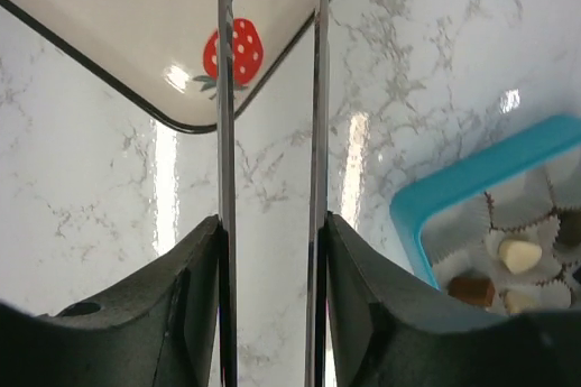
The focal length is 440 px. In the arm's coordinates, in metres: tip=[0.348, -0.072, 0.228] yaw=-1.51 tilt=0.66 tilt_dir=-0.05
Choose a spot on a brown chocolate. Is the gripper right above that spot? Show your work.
Brown chocolate: at (573, 220)
Spot straight below the gripper: (252, 136)
Error right in the picture ≈ 0.283 m
Error up in the picture ≈ -0.077 m
Picture right, in the arm's axes = (cos(yaw), sin(yaw)) = (cos(-1.51), sin(-1.51)) = (0.061, -0.998)
Picture up, in the arm's axes = (-sin(yaw), cos(yaw)) = (0.998, 0.061)
Move = error right × picture right + error up × picture up = 0.283 × (0.061, -0.998) + (-0.077) × (0.998, 0.061) = (-0.060, -0.287) m
Goal = tip + move = (0.348, -0.072) + (-0.060, -0.287) = (0.288, -0.359) m
Length of the move = √((-0.060)² + (-0.287)²) = 0.293 m
Lined up (within 0.02 m)? 0.293 ≥ 0.02, so no
